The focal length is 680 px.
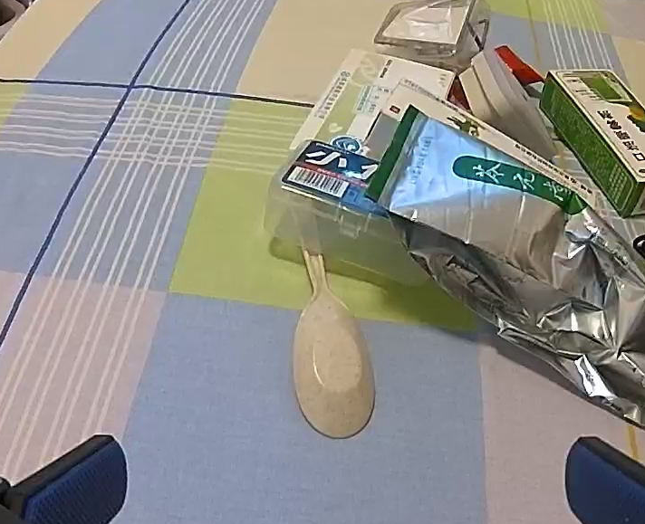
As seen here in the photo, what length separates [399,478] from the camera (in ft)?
0.844

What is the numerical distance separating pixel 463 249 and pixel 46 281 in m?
0.199

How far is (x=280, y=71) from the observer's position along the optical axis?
0.454 meters

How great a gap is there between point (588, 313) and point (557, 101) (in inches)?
7.64

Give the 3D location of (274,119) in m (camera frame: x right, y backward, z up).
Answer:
(-0.030, -0.417, 0.089)

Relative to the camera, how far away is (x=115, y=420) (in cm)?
26.8

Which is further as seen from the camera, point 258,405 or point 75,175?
point 75,175

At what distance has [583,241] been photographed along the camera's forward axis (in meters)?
0.283

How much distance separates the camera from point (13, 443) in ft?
0.836

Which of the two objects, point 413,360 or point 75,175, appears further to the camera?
point 75,175

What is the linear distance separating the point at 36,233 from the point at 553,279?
26.0 cm

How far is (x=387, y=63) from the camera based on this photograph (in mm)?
424

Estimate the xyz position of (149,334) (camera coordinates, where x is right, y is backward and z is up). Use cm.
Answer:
(-7.8, -29.9, -3.2)

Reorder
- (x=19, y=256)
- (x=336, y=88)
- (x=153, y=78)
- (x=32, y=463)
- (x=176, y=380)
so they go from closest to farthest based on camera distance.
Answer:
1. (x=32, y=463)
2. (x=176, y=380)
3. (x=19, y=256)
4. (x=336, y=88)
5. (x=153, y=78)

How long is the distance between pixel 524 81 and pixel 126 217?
0.279 m

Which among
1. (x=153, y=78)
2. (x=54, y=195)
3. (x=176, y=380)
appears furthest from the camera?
(x=153, y=78)

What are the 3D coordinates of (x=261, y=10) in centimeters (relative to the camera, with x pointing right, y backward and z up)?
(-5.0, -51.5, 20.1)

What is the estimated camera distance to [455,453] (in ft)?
0.872

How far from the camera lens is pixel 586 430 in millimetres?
275

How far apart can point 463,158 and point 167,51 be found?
0.265m

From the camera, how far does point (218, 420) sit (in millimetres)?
271
